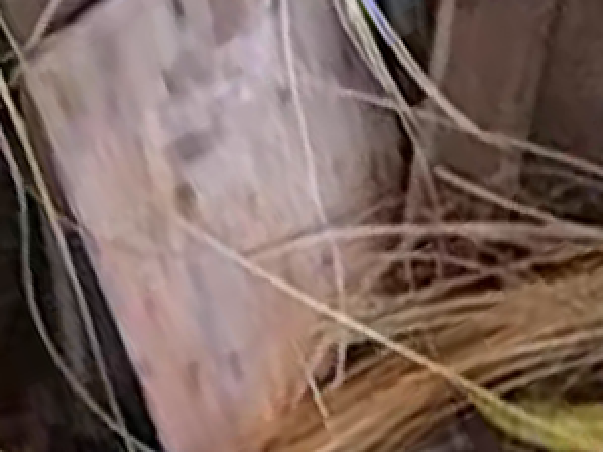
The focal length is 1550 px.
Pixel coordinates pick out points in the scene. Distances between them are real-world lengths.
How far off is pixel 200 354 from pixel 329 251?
0.511 ft

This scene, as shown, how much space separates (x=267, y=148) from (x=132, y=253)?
0.536 ft

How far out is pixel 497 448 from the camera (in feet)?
4.659

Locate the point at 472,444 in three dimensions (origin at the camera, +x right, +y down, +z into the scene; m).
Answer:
(0.150, 0.194, 1.419)

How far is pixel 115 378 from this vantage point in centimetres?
124.3

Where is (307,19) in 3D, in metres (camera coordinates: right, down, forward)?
(0.005, -0.172, 1.294)

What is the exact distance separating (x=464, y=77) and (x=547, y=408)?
32.2 cm

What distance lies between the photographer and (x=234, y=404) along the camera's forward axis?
1.342 meters

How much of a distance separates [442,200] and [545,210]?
3.68 inches

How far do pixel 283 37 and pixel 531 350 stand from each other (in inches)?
14.86

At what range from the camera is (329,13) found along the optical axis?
4.271ft

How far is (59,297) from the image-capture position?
1.178m

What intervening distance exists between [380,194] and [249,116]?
0.208 metres

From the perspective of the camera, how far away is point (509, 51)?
132.6 centimetres

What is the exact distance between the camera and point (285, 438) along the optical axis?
4.528ft

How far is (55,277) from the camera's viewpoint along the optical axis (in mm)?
1167

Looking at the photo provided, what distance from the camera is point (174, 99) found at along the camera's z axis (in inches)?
46.53

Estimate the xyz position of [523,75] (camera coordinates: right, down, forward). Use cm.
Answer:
(18.7, -12.9, 135.3)
